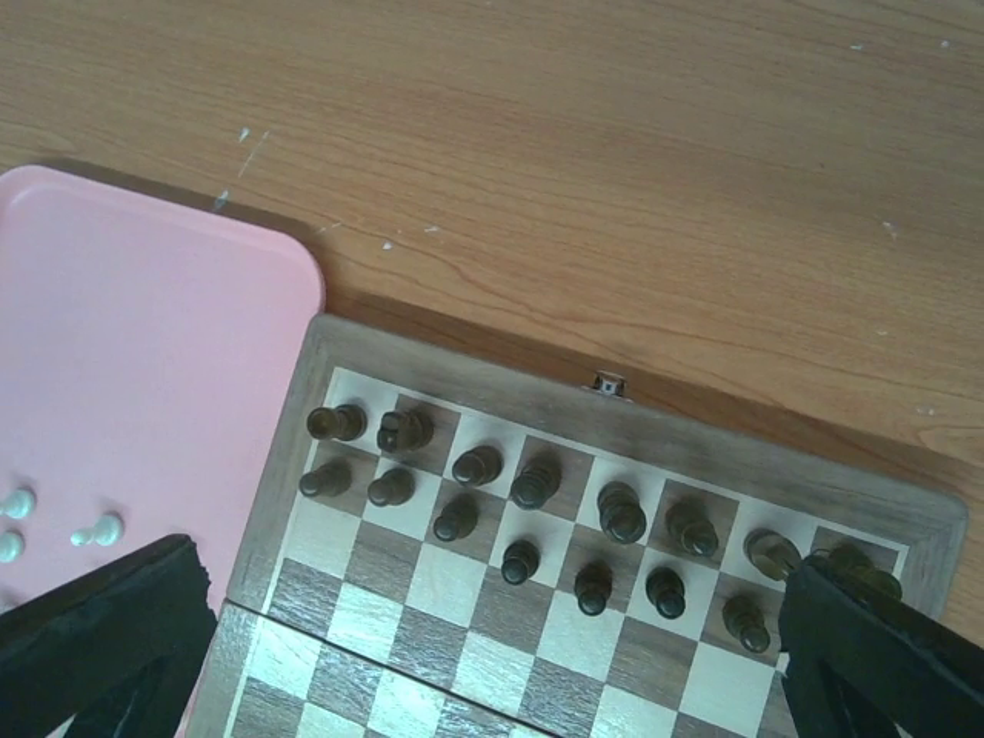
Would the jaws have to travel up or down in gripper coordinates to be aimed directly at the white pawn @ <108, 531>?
Down

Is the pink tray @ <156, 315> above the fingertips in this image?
Yes

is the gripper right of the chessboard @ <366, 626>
Yes

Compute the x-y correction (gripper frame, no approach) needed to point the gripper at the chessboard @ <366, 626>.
Left 2.4 inches / down 5.9 inches

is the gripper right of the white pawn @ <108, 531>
Yes

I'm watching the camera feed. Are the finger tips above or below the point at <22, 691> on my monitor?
Above

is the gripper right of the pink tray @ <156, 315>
Yes

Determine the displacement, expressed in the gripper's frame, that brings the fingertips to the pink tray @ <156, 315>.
Left 7.4 inches / down 1.7 inches / forward 9.1 inches

